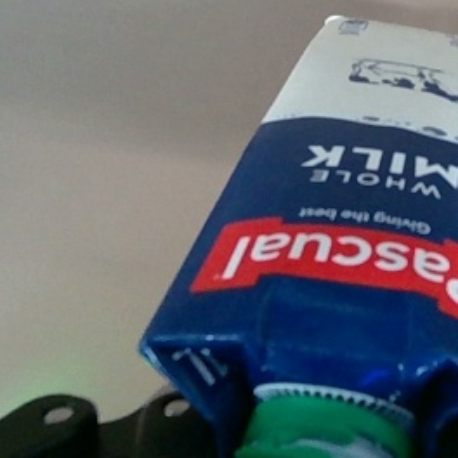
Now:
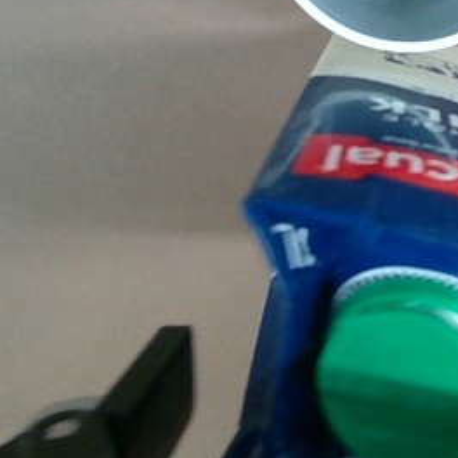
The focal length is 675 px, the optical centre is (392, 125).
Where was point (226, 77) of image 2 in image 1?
out of view
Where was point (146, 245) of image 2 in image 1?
out of view
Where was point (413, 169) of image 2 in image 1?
moved
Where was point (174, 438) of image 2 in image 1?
on the gripper
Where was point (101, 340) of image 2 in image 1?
hidden
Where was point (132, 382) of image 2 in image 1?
on the gripper
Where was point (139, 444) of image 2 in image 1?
on the gripper
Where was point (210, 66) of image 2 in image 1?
out of view
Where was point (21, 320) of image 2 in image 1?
hidden
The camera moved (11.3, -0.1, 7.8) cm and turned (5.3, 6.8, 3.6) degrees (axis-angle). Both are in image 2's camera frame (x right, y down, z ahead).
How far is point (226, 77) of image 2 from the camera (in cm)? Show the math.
Same point in image 1: out of view, so can't triangulate
Depth by eye ≈ 29.4 cm
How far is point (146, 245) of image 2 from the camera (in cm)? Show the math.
Same point in image 1: out of view, so can't triangulate
Depth by eye ≈ 31.9 cm
